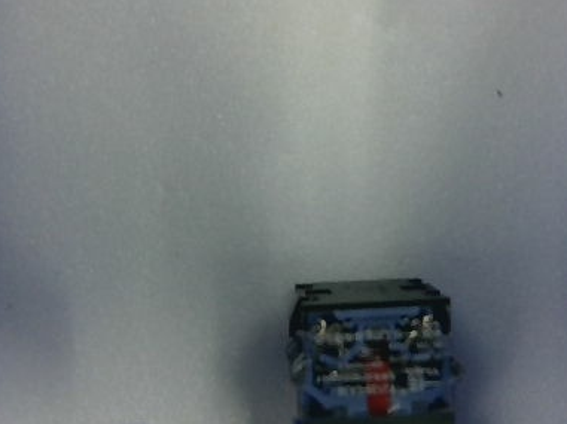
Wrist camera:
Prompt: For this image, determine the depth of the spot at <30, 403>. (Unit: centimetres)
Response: 18.0

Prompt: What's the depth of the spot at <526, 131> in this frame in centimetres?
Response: 17.4

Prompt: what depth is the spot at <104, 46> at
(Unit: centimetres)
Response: 16.9

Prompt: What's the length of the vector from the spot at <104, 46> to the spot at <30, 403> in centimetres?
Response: 9.2

